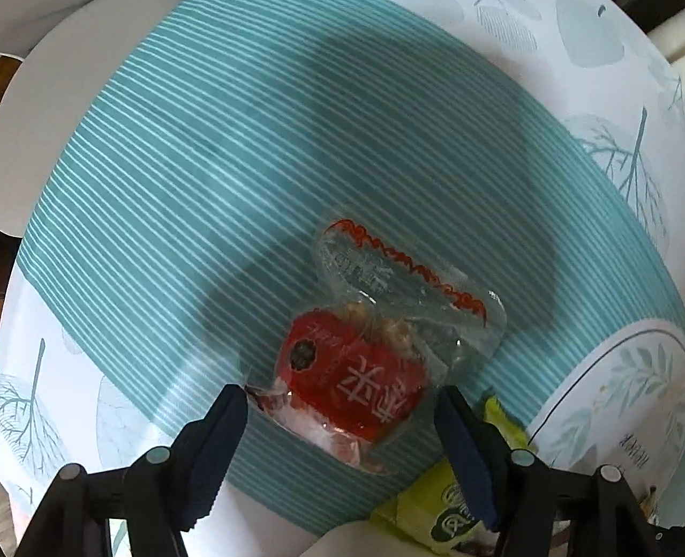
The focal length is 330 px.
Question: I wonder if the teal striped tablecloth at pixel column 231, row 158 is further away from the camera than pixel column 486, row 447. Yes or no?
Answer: Yes.

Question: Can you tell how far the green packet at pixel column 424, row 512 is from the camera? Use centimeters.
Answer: 10.1 centimeters.

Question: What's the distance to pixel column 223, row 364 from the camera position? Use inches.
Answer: 4.6 inches.

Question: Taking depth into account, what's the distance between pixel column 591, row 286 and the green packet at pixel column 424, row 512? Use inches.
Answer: 4.7 inches.

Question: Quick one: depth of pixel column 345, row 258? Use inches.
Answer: 4.5 inches.

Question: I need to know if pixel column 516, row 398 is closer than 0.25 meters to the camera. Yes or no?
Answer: Yes.

